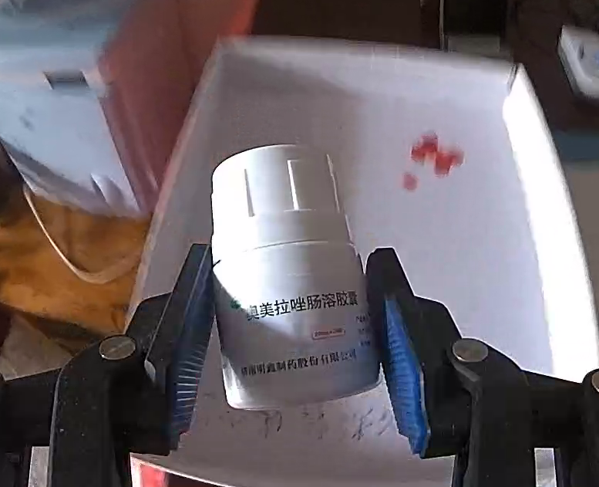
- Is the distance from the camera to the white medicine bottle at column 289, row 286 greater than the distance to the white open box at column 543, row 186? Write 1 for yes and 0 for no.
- 0
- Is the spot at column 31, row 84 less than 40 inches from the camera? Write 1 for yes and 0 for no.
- 1
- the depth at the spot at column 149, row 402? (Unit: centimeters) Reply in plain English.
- Along the camera's viewing axis, the spot at column 149, row 402 is 7.9 centimeters out.
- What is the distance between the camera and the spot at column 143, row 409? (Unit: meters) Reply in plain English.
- The depth of the spot at column 143, row 409 is 0.078 meters.
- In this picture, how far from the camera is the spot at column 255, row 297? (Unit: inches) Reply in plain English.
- The spot at column 255, row 297 is at a depth of 4.0 inches.
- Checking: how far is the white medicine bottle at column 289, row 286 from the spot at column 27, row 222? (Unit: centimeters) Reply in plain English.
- Going straight from the white medicine bottle at column 289, row 286 to the spot at column 27, row 222 covers 80.4 centimeters.
